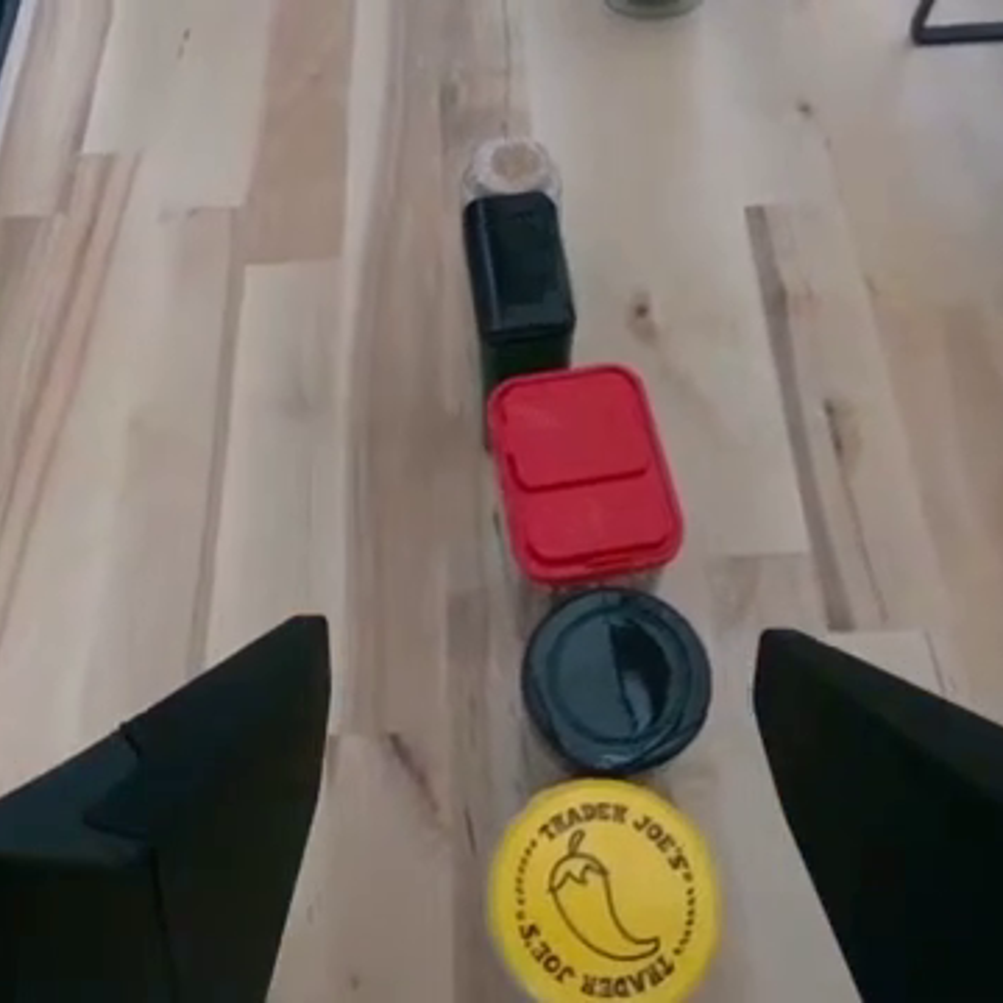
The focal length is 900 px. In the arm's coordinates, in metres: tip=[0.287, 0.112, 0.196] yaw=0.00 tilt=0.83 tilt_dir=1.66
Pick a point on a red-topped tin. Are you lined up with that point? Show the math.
Red-topped tin: at (592, 514)
Where the gripper would land if lowered vertically: (551, 792)
Gap right in the picture ≈ 0.014 m
Gap up in the picture ≈ 0.079 m
Picture right, in the arm's axes = (cos(yaw), sin(yaw)) = (cos(0.00), sin(0.00)) = (1.000, 0.000)
Picture up, in the arm's axes = (-sin(yaw), cos(yaw)) = (0.000, 1.000)
Move = gap right · picture right + gap up · picture up = 0.014 · (1.000, 0.000) + 0.079 · (0.000, 1.000) = (0.014, 0.079) m
Goal = tip + move = (0.287, 0.112) + (0.014, 0.079) = (0.301, 0.191) m
Length of the move = √(0.014² + 0.079²) = 0.080 m
Lined up (within 0.02 m)? 0.080 ≥ 0.02, so no
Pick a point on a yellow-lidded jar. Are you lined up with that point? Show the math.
Yellow-lidded jar: at (605, 890)
Where the gripper would land if lowered vertically: (551, 792)
Gap right in the picture ≈ 0.011 m
Gap up in the picture ≈ -0.020 m
Picture right, in the arm's axes = (cos(yaw), sin(yaw)) = (cos(0.00), sin(0.00)) = (1.000, 0.000)
Picture up, in the arm's axes = (-sin(yaw), cos(yaw)) = (0.000, 1.000)
Move = gap right · picture right + gap up · picture up = 0.011 · (1.000, 0.000) + (-0.020) · (0.000, 1.000) = (0.011, -0.020) m
Goal = tip + move = (0.287, 0.112) + (0.011, -0.020) = (0.298, 0.092) m
Length of the move = √(0.011² + (-0.020)²) = 0.023 m
Lined up (within 0.02 m)? 0.023 ≥ 0.02, so no
